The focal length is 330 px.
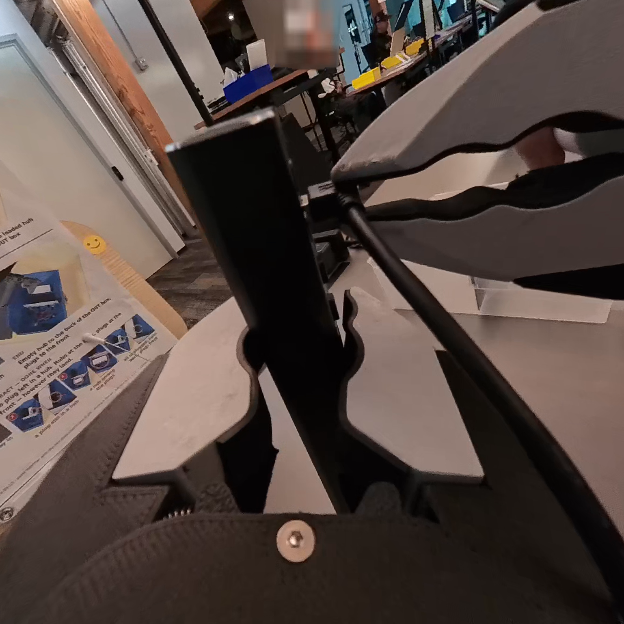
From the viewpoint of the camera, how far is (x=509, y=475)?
63 millimetres

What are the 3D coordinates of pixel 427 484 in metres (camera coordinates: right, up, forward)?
(0.022, -0.032, 0.062)

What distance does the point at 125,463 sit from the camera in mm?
64

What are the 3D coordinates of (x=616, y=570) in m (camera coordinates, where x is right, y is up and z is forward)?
(0.048, -0.041, 0.053)

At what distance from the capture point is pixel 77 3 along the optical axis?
2.197 metres

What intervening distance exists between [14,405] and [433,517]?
44.8cm

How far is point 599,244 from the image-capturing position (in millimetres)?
93

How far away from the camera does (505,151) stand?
92.9cm

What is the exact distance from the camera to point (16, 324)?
357 mm

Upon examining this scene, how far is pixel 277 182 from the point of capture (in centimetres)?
7.2

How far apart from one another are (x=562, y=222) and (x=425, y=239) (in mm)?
36

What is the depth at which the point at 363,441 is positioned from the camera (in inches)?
2.70

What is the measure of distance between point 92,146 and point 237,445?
4523 mm

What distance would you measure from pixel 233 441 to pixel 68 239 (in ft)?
1.468

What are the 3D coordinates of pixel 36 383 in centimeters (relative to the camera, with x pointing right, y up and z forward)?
(-30.6, -7.9, 35.8)

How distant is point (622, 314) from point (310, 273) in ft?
1.522

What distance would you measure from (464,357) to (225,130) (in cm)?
6.7

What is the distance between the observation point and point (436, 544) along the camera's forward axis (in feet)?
0.163
